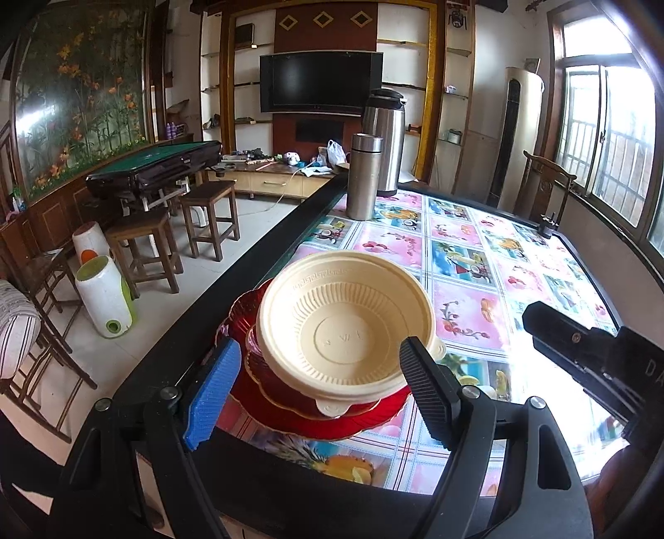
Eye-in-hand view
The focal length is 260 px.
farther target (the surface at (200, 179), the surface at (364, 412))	the surface at (200, 179)
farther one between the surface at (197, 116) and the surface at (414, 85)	the surface at (197, 116)
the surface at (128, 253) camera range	5ft
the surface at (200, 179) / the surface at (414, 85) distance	7ft
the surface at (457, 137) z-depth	6ft
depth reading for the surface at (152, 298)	4ft
